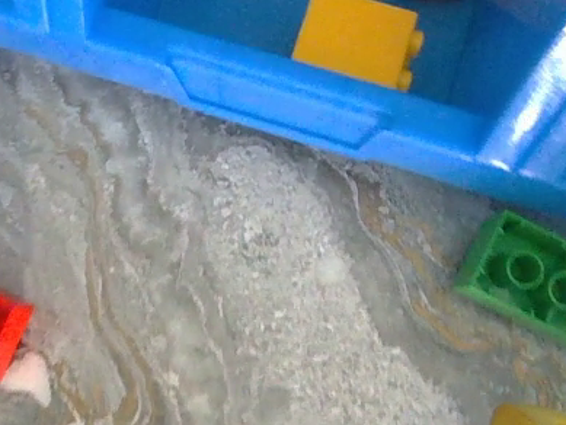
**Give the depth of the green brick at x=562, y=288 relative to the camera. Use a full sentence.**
From where the picture was taken, the green brick at x=562, y=288 is about 216 mm away.

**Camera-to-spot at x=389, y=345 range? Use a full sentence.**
Relative to the camera, the spot at x=389, y=345 sits at a depth of 224 mm.

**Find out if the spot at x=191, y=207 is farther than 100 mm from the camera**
yep

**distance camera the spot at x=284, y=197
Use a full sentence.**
Measured from the camera, the spot at x=284, y=197 is 232 mm away.

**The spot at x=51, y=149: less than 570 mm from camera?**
yep

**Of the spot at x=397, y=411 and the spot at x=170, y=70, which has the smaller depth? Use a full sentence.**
Out of the spot at x=397, y=411 and the spot at x=170, y=70, closest to the camera is the spot at x=170, y=70.

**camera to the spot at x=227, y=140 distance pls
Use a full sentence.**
Looking through the camera, the spot at x=227, y=140 is about 234 mm away.

